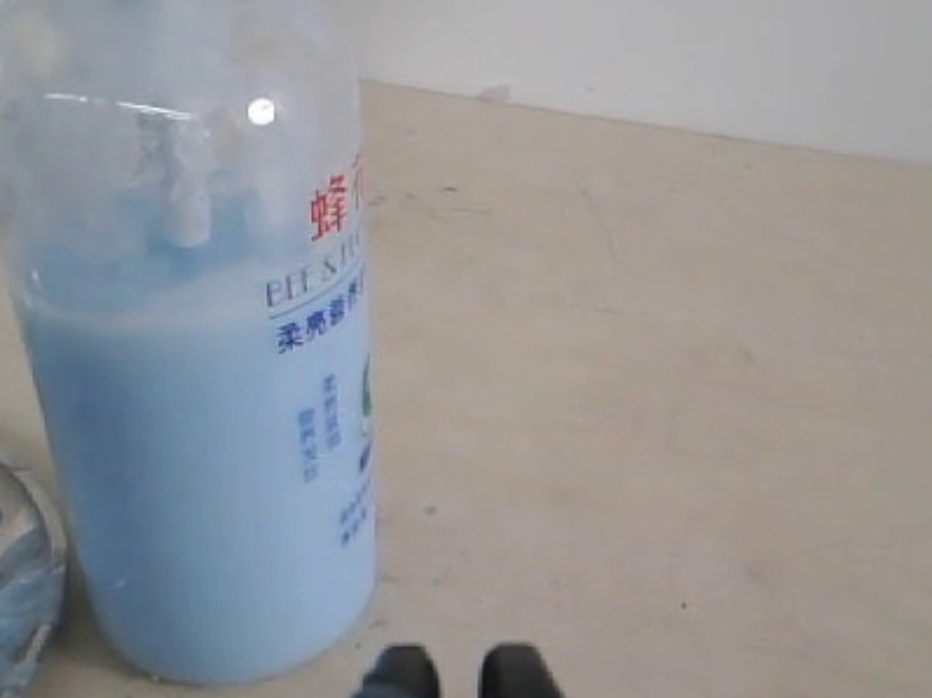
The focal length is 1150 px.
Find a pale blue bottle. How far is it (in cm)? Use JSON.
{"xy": [167, 92], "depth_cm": 23.2}
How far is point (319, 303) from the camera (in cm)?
26.3
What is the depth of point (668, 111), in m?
0.613
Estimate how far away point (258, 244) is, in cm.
24.6
